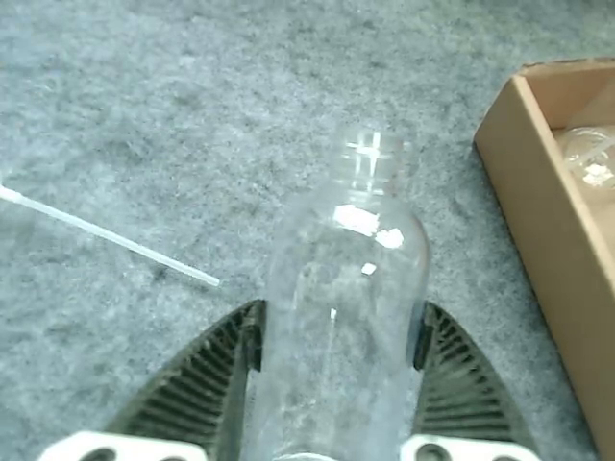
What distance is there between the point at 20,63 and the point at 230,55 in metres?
0.10

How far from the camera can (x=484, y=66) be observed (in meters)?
0.23

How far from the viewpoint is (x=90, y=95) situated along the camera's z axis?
19.6 centimetres

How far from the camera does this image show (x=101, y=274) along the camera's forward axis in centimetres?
16.5

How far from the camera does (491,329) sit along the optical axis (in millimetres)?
170

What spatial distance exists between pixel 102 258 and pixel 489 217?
160 mm

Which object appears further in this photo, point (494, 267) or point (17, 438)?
point (494, 267)

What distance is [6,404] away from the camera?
145mm

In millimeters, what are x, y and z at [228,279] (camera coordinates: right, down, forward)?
(-35, 19, 169)

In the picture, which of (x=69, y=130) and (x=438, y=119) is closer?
(x=69, y=130)

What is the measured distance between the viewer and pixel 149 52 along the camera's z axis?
209 millimetres

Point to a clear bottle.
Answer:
[346,289]

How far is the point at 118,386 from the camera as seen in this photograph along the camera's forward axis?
0.491 feet

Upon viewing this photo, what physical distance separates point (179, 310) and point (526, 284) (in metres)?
0.14

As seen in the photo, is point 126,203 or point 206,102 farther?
point 206,102

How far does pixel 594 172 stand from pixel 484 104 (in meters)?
0.06

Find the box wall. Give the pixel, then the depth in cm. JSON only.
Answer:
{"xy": [538, 221], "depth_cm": 16.5}

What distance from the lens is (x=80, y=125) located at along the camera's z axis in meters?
0.19

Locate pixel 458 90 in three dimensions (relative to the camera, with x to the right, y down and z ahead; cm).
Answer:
(7.0, -7.0, 21.7)
